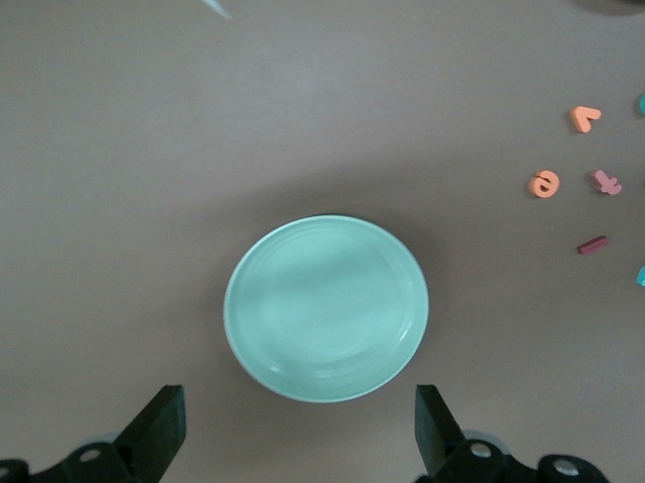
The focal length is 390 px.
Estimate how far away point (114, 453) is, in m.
0.10
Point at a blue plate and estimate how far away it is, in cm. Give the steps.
Position in the image: (328, 306)
Edges: (224, 308), (428, 308)
Size in the image = 428 − 224 = 204 px
Actual size ≈ 19.7 cm
Depth = focal length × actual size / size in the image = 390 × 19.7 / 204 = 37.7 cm
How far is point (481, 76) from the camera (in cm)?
35.4
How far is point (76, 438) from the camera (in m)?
0.42
